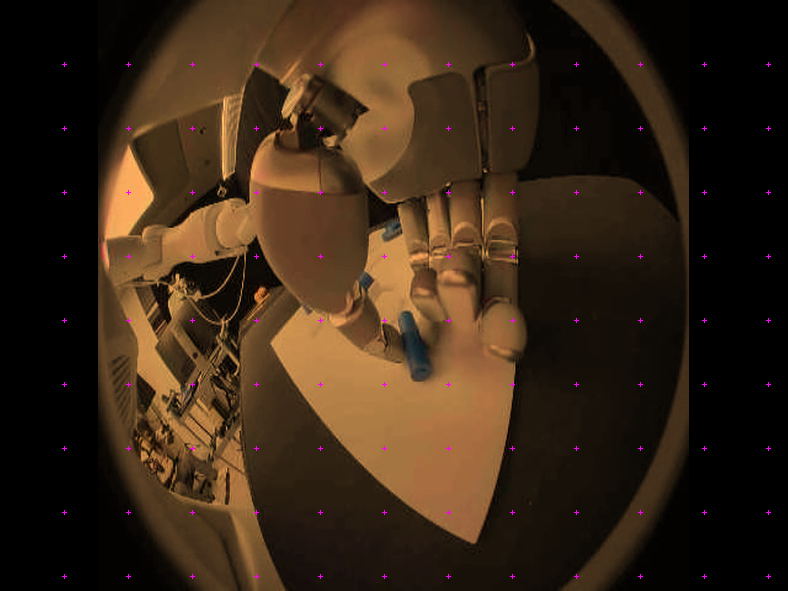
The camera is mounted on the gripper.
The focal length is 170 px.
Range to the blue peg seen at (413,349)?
~11.5 cm
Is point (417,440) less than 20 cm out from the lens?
yes
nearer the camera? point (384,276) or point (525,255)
point (525,255)
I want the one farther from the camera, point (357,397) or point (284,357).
point (284,357)
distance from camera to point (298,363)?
~18.2 cm
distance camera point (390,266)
~25.7 cm
